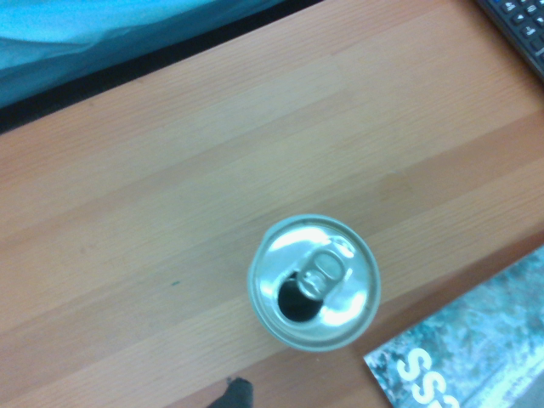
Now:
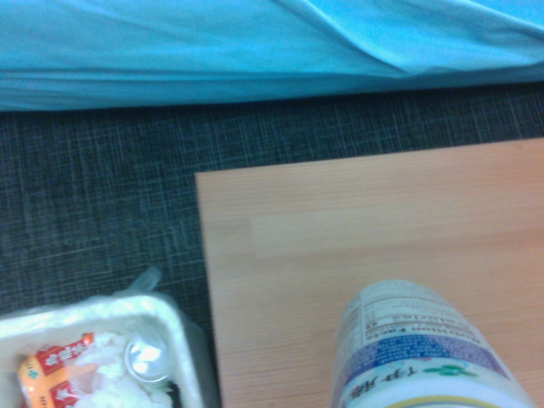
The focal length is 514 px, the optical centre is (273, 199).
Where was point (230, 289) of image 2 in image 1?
out of view
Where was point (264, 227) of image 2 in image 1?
out of view
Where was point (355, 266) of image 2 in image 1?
out of view
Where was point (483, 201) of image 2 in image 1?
[53, 203]
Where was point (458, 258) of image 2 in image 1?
[37, 273]
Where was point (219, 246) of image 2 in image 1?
out of view
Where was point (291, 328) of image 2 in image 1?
out of view
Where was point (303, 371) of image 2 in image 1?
out of view
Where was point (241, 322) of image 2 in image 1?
out of view
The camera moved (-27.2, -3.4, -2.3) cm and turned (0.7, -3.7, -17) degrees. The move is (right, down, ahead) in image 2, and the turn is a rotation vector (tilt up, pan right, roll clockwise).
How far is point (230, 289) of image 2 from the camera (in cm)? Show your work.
In image 1: out of view, so can't triangulate
Depth by eye ≈ 36.5 cm
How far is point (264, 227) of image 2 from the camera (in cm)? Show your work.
In image 1: out of view, so can't triangulate
Depth by eye ≈ 37.3 cm
